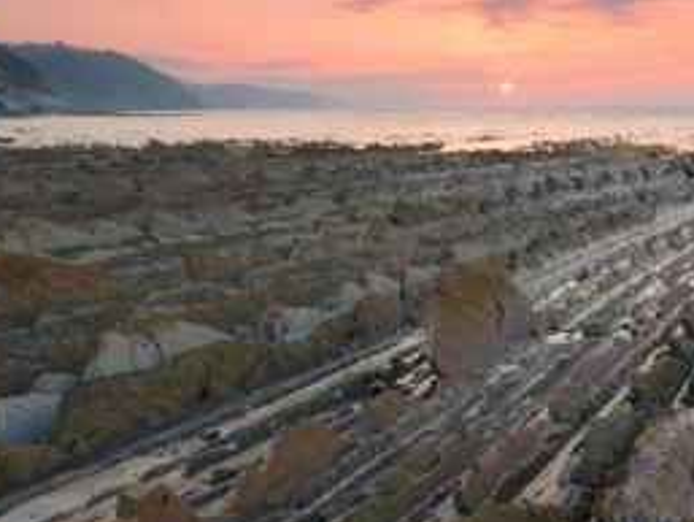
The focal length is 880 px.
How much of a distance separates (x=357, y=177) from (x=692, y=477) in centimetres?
4165

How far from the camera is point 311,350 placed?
14.3 m

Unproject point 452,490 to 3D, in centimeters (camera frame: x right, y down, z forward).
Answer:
(110, 243, 943)

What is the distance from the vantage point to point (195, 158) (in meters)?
60.3

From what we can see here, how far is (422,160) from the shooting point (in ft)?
206

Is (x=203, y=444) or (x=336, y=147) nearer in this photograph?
(x=203, y=444)

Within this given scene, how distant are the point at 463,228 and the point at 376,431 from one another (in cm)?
1775

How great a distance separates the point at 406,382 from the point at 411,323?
368 centimetres

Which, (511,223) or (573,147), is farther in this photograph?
(573,147)

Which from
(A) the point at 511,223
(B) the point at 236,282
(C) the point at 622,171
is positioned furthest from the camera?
(C) the point at 622,171

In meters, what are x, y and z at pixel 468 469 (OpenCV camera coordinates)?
(1.35, 2.34, 10.02)

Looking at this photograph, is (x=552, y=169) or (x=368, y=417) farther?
(x=552, y=169)

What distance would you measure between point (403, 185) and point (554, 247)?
20.7 metres

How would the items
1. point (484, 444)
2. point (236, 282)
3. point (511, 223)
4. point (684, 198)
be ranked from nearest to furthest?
point (484, 444) → point (236, 282) → point (511, 223) → point (684, 198)

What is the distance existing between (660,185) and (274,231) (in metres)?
25.6

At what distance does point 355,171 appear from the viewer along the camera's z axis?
5289 centimetres

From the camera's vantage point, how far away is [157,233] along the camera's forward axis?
26.5m

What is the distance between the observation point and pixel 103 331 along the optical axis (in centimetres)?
1367

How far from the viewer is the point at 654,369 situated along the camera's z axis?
13.3 metres

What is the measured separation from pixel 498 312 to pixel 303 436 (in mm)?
6540

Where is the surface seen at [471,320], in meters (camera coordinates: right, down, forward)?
(2.05, 0.99, 14.91)

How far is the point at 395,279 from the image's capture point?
19.0m

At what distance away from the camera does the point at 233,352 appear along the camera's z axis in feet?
43.7
